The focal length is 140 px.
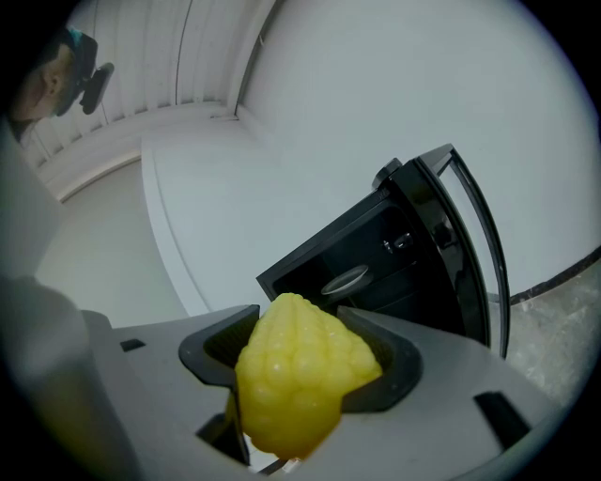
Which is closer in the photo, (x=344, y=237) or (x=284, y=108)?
(x=344, y=237)

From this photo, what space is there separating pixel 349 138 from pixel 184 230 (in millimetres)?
1073

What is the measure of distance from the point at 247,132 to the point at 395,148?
1410 mm

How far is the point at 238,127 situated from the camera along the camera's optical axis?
125.4 cm

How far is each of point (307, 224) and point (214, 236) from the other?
61.7 cm

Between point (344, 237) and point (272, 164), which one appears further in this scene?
point (272, 164)

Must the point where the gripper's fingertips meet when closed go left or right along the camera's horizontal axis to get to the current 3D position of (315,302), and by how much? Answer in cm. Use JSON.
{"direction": "right", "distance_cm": 5.3}

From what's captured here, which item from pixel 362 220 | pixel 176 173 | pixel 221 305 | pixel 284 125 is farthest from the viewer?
pixel 284 125

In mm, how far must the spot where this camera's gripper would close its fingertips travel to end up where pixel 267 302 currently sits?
687

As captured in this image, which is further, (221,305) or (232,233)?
(232,233)

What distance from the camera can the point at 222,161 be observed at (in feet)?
3.174

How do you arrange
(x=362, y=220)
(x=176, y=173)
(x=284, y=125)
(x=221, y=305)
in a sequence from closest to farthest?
(x=362, y=220) → (x=221, y=305) → (x=176, y=173) → (x=284, y=125)

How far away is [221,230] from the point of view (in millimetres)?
757

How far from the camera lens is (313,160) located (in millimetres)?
930

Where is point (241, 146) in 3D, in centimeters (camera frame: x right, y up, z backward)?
(-53.7, 84.4, -113.0)

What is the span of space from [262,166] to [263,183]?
0.204m

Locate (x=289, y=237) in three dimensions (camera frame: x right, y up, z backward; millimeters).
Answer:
(-67, 0, -930)

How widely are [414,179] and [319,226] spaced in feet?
2.989

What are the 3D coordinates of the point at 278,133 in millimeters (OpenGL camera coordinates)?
(-179, 867, -1031)

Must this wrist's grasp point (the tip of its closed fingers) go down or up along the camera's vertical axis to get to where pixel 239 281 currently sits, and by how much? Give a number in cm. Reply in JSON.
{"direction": "down", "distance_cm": 17.8}

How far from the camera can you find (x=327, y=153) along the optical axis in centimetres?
84.2

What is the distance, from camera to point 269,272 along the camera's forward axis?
0.330m

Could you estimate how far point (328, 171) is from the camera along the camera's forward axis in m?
0.888

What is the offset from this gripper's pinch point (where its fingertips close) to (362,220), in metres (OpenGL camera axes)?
(0.112, 0.081, -0.118)

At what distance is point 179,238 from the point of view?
0.632 metres

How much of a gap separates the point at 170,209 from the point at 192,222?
16.9 centimetres

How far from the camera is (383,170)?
163 mm
